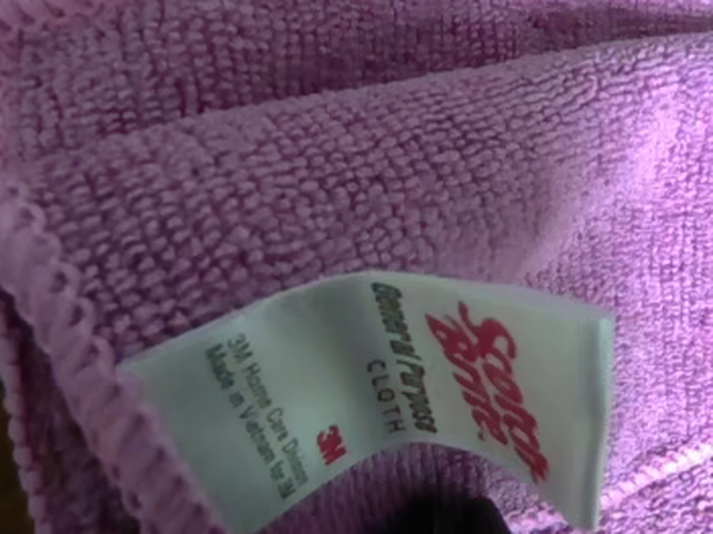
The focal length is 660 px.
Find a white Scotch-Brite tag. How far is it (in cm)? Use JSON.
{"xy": [374, 360], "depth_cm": 7.7}
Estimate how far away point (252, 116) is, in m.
0.077
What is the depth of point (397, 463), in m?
0.085
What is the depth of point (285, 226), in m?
0.074
